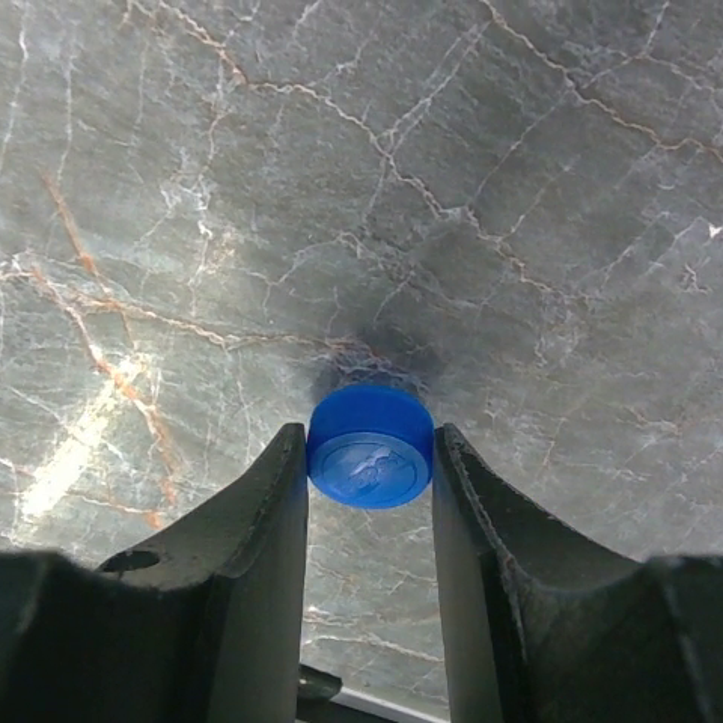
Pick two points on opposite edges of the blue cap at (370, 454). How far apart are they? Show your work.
Real size: about 2.8 cm
Edges: (370, 386), (370, 508)
Apparent size = 508 - 386 = 122 px
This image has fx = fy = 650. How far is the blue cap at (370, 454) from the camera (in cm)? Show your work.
Depth = focal length * real size / apparent size = 650 * 2.8 / 122 = 14.9 cm
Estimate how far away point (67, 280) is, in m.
0.134
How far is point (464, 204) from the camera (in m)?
0.129
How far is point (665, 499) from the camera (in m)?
0.191
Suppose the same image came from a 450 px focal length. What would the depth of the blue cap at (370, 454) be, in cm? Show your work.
Depth = focal length * real size / apparent size = 450 * 2.8 / 122 = 10.3 cm
